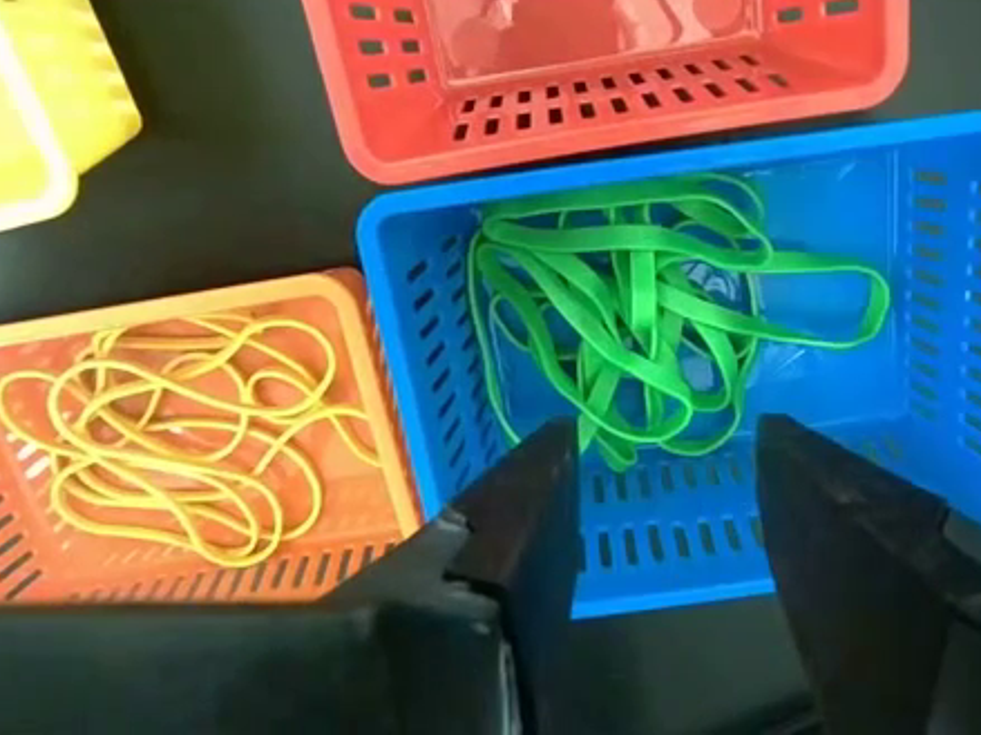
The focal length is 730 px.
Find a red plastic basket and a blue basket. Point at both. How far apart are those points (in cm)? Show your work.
Red plastic basket: pixel (512, 52), depth ≈ 19.0 cm
Blue basket: pixel (935, 197), depth ≈ 19.4 cm
Difference across the image ≈ 11.9 cm
Depth difference = 19.4 - 19.0 = 0.4 cm
Total distance = sqrt(difference across the image^2 + depth difference^2) = sqrt(11.9^2 + 0.4^2) = 11.9 cm
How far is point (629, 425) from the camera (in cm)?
21.7
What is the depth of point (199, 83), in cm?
19.4
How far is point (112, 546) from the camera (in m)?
0.23
